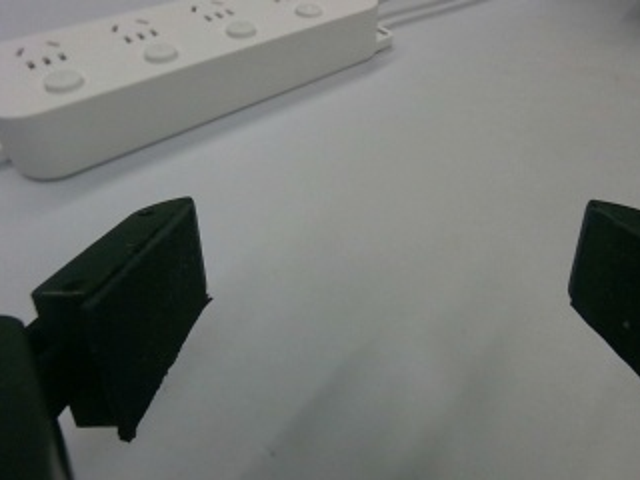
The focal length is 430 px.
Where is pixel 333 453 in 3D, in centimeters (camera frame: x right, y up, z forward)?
(0.4, -5.8, 11.8)

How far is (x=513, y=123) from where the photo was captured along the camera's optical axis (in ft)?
0.726

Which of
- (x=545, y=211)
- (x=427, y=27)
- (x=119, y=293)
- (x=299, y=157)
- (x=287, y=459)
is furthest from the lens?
(x=427, y=27)

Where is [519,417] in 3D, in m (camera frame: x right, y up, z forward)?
(0.058, -0.052, 0.122)

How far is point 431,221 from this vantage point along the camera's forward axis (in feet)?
0.574

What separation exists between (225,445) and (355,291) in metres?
0.063

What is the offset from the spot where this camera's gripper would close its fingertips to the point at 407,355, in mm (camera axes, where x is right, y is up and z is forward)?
(8, -30, 25)

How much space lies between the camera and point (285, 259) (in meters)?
0.164

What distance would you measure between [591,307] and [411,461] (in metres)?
0.064

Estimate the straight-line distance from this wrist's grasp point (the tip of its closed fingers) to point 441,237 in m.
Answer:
0.065

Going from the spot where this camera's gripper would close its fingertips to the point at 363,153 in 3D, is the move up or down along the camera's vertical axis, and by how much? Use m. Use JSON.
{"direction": "up", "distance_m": 0.048}

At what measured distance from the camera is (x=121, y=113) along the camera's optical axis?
19.1 centimetres

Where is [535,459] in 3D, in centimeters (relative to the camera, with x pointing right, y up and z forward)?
(5.9, -6.1, 11.5)

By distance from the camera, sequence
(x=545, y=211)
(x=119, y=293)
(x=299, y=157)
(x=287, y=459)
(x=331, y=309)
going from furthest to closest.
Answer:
(x=299, y=157) > (x=545, y=211) > (x=331, y=309) > (x=287, y=459) > (x=119, y=293)

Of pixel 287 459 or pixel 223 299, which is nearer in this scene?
pixel 287 459

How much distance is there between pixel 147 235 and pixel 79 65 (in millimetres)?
156

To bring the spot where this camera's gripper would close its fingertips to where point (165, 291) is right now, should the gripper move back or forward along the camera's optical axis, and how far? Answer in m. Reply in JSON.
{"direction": "back", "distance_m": 0.029}

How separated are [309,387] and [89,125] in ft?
0.466

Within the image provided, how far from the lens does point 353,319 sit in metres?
0.145

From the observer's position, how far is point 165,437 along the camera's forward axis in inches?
4.82

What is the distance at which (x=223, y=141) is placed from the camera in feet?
0.696

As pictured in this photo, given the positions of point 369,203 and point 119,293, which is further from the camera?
point 369,203

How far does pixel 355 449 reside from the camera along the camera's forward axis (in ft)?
0.389

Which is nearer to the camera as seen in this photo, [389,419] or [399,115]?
[389,419]

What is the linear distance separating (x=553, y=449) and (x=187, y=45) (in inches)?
8.60

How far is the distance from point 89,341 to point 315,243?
109 mm

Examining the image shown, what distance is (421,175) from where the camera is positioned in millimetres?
194
